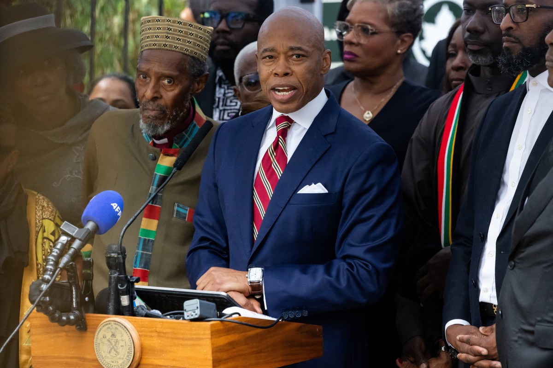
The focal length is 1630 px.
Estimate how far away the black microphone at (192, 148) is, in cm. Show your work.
Edges: (210, 121), (174, 169)
Real span across the view ≈ 28.2 cm
Span in the image = √((210 - 174)² + (169 - 121)²) = 60 px
Distance = focal length × real span / span in the image = 1630 × 28.2 / 60 = 766.1 cm
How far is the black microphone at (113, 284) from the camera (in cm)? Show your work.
Edges: (112, 244), (113, 315)
Real span across the view ≈ 25.2 cm
Span in the image = √((113 - 112)² + (315 - 244)²) = 71 px
Distance = focal length × real span / span in the image = 1630 × 25.2 / 71 = 578.5 cm
